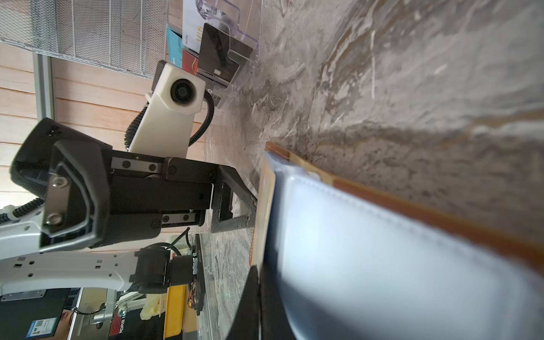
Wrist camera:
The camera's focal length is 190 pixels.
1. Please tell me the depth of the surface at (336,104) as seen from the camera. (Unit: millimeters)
92
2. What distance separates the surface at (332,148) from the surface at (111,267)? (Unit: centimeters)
47.2
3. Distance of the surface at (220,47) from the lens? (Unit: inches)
8.5
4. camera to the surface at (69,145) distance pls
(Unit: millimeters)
117
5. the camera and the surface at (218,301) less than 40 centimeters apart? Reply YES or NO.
YES.
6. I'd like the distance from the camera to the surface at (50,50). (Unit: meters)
0.493
